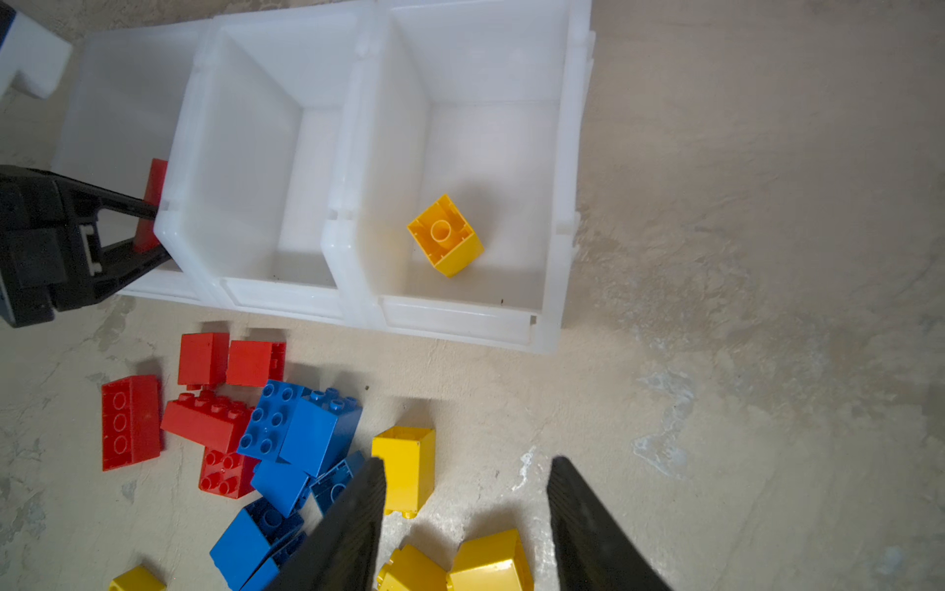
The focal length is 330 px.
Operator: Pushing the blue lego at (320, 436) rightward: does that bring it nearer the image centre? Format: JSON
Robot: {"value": "yes"}
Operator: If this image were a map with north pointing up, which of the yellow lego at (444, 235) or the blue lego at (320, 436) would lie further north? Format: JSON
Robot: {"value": "the yellow lego"}
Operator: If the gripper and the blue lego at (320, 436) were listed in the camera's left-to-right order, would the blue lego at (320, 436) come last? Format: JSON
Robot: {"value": "no"}
